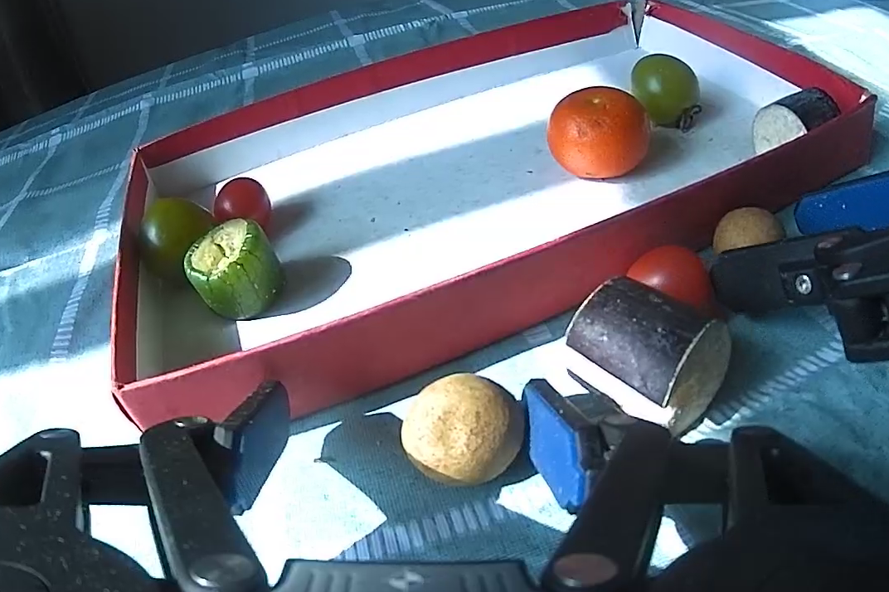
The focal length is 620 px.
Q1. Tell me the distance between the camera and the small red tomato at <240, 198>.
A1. Its depth is about 26 centimetres.

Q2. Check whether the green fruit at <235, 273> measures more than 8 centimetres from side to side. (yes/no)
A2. No

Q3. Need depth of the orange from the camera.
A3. 24 centimetres.

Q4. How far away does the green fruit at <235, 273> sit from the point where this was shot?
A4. 21 centimetres.

